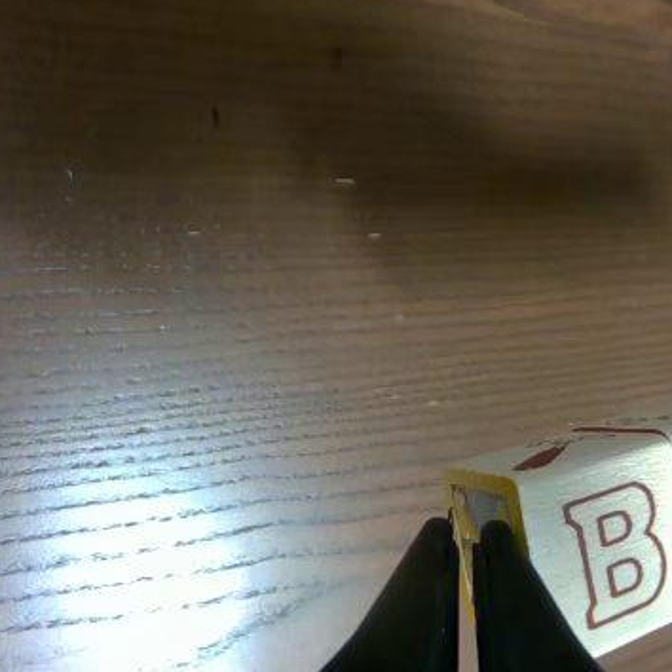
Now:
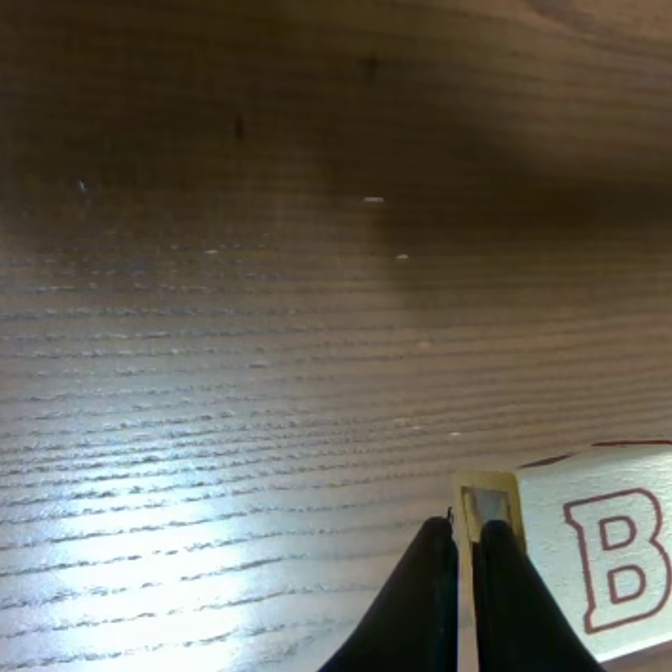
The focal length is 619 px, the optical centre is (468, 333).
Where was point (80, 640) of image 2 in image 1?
[83, 603]
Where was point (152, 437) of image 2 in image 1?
[144, 409]
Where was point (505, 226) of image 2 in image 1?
[472, 204]
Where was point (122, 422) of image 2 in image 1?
[115, 395]
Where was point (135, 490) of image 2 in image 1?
[129, 460]
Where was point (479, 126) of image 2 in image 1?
[442, 110]
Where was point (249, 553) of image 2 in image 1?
[240, 519]
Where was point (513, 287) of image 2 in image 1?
[482, 262]
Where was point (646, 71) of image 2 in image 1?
[601, 54]
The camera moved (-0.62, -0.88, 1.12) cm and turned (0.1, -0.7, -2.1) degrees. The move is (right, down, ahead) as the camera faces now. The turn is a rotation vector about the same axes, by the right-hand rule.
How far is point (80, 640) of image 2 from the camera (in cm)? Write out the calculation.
In image 1: (83, 603)
Lens distortion: small
With the camera's turn undone = (83, 603) rotated by (-0.1, 0.7, 2.1) degrees = (84, 588)
Parallax in y = 588 - 640 = -52 px
Pixels from centre = 588 - 333 = 255 px
Depth = (focal length × move down - pixels from centre × move ahead) / parallax = (619 × (-0.88) - 255 × 1.12) / (-52) = (-544.72 - 285.6) / (-52) = -830.32 / (-52) = 16.0 cm
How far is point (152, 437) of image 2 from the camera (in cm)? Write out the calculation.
In image 1: (144, 409)
Lens distortion: small
With the camera's turn undone = (144, 409) rotated by (-0.1, 0.7, 2.1) degrees = (151, 398)
Parallax in y = 398 - 437 = -39 px
Pixels from centre = 398 - 333 = 65 px
Depth = (focal length × move down - pixels from centre × move ahead) / parallax = (619 × (-0.88) - 65 × 1.12) / (-39) = (-544.72 - 72.8) / (-39) = -617.52 / (-39) = 15.8 cm
